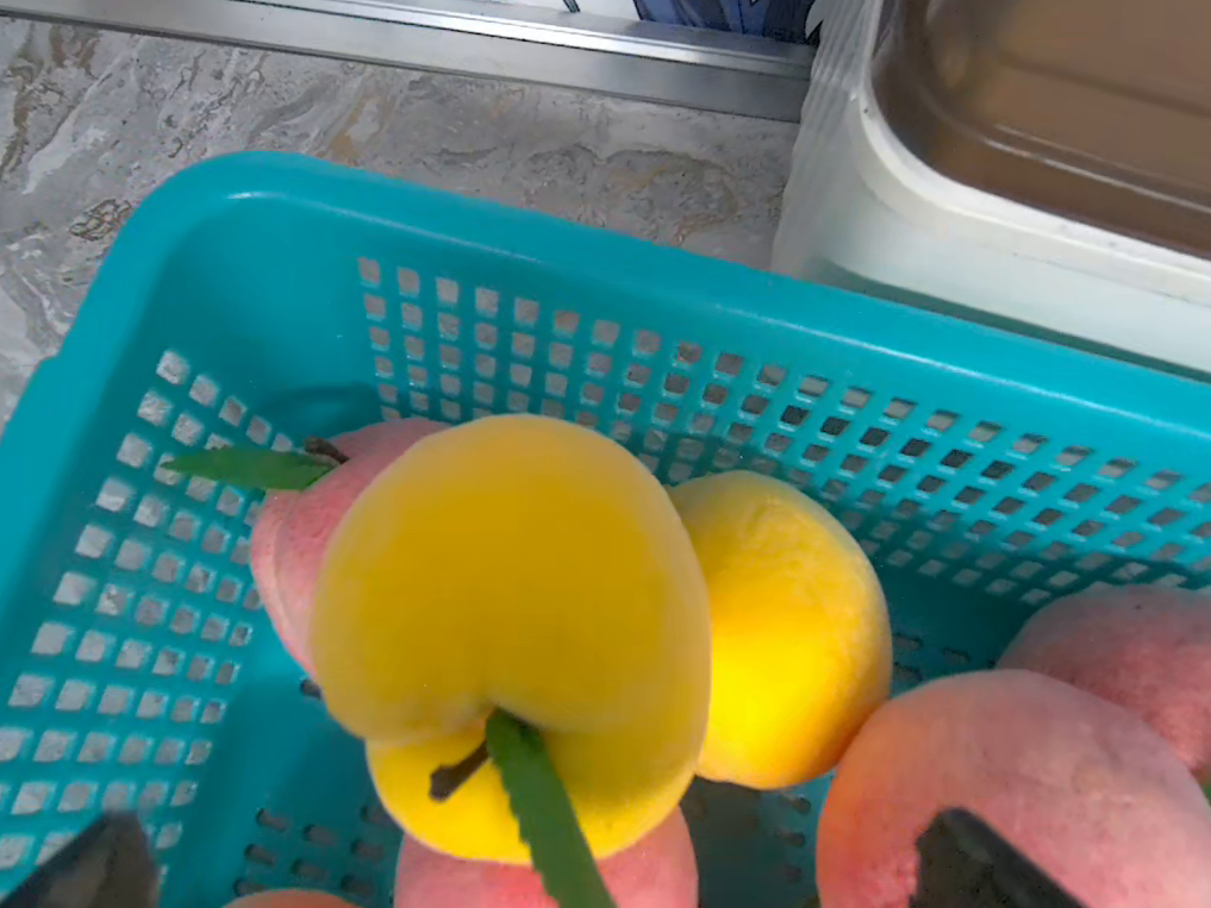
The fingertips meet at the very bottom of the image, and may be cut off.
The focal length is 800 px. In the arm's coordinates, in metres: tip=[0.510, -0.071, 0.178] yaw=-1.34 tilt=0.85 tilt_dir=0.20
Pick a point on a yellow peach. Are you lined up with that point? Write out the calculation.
Yellow peach: pixel (510, 634)
Where the gripper would land, going straight down: (531, 836)
Error right in the picture ≈ -0.004 m
Error up in the picture ≈ 0.029 m
Picture right, in the arm's axes = (cos(yaw), sin(yaw)) = (cos(-1.34), sin(-1.34)) = (0.229, -0.973)
Picture up, in the arm's axes = (-sin(yaw), cos(yaw)) = (0.973, 0.229)
Move = error right * picture right + error up * picture up = -0.004 * (0.229, -0.973) + 0.029 * (0.973, 0.229) = (0.027, 0.011) m
Goal = tip + move = (0.510, -0.071) + (0.027, 0.011) = (0.537, -0.060) m
Distance to move = sqrt(0.027^2 + 0.011^2) = 0.029 m
Lined up (within 0.02 m)? 0.029 >= 0.02, so no
